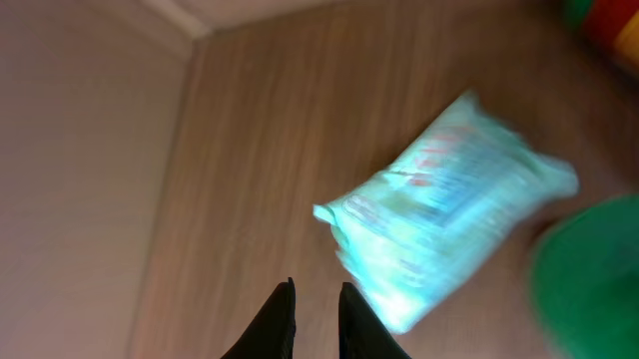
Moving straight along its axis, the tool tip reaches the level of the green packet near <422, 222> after 95 mm.
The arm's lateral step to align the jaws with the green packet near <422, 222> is 63 mm to the right.
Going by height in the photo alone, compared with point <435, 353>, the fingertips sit higher.
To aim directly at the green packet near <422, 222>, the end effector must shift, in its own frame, down.
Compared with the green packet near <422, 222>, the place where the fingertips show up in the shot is lower.
